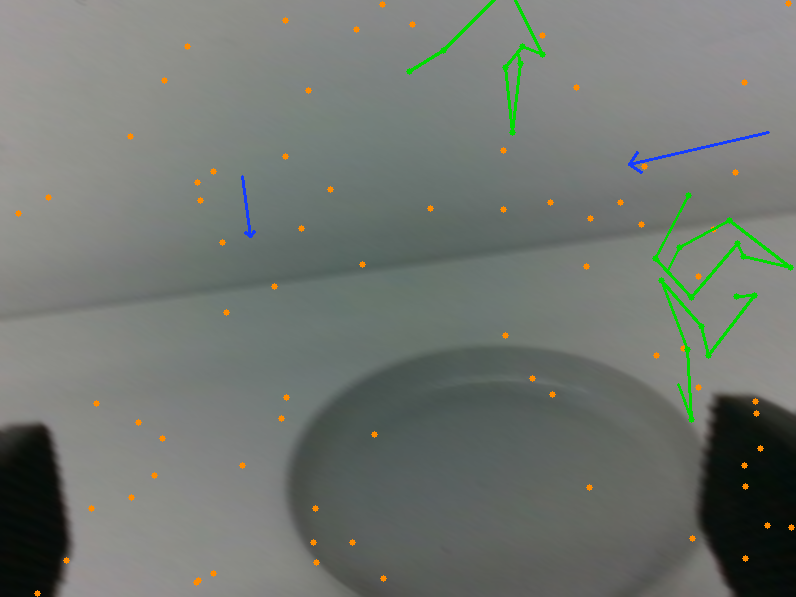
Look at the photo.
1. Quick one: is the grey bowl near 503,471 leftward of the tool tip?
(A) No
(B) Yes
(A)
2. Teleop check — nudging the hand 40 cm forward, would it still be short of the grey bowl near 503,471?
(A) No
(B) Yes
(A)
